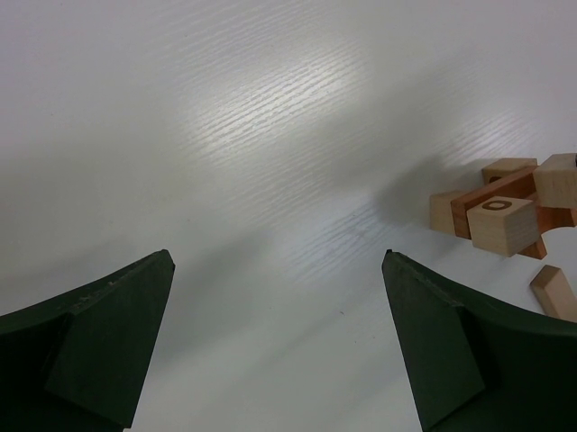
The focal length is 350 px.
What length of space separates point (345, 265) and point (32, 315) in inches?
8.56

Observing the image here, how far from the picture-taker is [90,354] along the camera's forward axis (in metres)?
0.090

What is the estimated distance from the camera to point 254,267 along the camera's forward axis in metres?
0.245

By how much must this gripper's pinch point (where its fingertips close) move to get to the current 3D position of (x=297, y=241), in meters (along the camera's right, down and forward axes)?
(0.010, 0.000, 0.105)

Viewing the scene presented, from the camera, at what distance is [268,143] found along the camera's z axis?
9.26 inches

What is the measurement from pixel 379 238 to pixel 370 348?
0.095m

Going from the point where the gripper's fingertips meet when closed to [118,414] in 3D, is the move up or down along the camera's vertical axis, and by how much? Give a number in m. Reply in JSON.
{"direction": "down", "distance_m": 0.041}

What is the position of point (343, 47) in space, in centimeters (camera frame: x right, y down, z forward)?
(3.6, -11.8, 24.4)

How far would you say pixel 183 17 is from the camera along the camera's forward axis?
20.4 cm

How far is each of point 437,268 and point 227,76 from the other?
23.3cm

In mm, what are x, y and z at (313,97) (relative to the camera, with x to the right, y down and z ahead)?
(15, -81, 242)

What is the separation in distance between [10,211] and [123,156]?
64 mm

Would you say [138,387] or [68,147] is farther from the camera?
[68,147]

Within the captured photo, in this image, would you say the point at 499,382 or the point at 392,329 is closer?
the point at 499,382

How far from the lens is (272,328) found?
25.7 cm

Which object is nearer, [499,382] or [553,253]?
[499,382]

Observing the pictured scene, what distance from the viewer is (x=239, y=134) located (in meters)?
0.227

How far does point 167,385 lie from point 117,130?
167mm

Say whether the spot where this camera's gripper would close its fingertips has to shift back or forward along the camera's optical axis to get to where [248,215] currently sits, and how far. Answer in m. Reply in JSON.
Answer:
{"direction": "forward", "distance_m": 0.089}

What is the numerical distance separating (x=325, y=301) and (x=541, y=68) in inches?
11.35

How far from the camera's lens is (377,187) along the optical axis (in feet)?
0.895

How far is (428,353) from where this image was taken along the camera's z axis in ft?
0.338

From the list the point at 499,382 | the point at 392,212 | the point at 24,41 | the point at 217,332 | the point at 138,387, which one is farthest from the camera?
the point at 392,212

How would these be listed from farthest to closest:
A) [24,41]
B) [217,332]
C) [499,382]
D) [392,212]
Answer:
1. [392,212]
2. [217,332]
3. [24,41]
4. [499,382]

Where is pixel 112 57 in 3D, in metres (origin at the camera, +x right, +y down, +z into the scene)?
(-0.100, -0.089, 0.194)

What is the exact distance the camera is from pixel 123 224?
21.0cm

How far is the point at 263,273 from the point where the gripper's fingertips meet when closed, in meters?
0.102
